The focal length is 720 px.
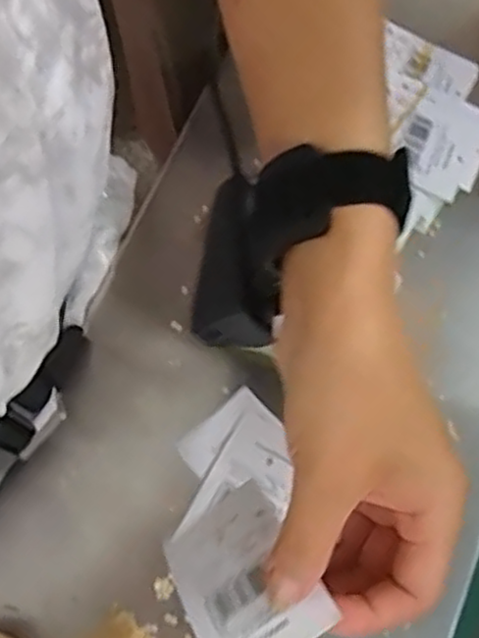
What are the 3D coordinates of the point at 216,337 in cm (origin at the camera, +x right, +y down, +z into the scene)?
(-0.9, 0.8, 30.1)

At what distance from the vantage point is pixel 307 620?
23.9 centimetres

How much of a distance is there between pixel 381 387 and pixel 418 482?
0.033 metres

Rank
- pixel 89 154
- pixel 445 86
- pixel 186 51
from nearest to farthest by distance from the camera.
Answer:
pixel 89 154
pixel 445 86
pixel 186 51

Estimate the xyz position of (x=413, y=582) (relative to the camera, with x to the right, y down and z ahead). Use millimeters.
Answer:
(60, 90, 235)

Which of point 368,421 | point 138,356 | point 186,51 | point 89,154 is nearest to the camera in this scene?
point 368,421

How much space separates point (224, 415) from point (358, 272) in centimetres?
15.7

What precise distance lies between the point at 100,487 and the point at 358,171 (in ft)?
0.912

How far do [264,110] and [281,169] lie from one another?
3.9 cm

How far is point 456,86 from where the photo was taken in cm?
40.9

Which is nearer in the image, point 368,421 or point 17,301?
point 368,421

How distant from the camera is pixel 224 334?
29.6cm

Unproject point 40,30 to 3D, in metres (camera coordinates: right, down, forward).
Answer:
(-0.054, -0.078, 0.208)

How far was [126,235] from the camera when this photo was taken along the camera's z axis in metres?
0.427

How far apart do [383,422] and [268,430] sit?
0.464 feet

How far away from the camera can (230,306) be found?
0.941 feet

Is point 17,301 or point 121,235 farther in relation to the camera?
point 121,235

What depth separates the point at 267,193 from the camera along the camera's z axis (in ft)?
0.899

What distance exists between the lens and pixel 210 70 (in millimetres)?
546

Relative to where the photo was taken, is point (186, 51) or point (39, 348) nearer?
point (39, 348)

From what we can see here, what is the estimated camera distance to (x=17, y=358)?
0.294m

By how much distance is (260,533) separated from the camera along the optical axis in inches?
10.70

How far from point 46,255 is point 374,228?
110mm
